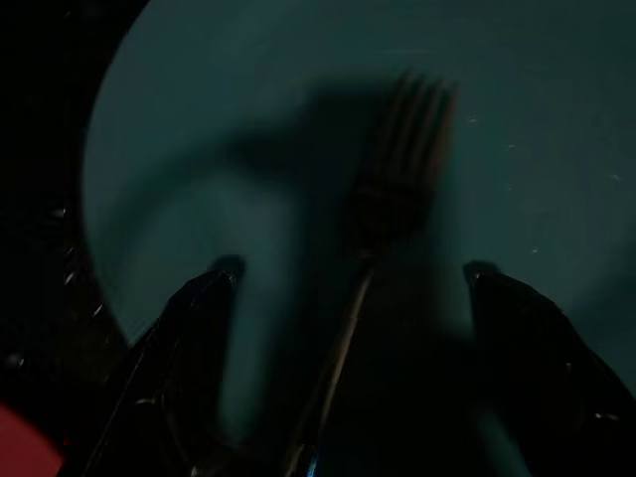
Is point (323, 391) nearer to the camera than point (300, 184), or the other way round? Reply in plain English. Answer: Point (323, 391), it seems.
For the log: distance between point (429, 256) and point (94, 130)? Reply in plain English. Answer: Just about 11.1 centimetres.
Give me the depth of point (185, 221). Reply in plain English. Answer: The camera is 12.3 centimetres from point (185, 221).
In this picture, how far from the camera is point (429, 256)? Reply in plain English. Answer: About 11.4 centimetres from the camera.
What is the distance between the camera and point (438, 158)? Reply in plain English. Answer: That's 12.1 centimetres.
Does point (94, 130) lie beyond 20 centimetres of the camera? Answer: no
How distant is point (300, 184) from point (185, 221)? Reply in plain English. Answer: My estimate is 3.7 centimetres.
